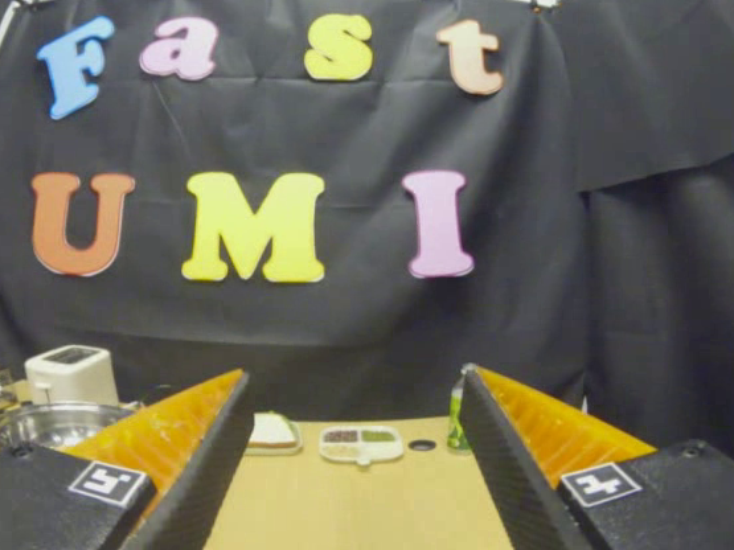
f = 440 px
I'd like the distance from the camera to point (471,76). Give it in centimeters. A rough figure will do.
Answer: 112 centimeters.
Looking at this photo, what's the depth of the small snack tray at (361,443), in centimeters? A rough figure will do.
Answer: 77 centimeters.
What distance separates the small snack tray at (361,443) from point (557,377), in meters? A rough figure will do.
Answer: 0.62 meters.
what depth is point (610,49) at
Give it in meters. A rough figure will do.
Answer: 0.91 meters.
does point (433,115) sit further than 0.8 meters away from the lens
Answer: Yep.
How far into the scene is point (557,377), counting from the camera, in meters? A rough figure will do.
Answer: 1.08 meters.
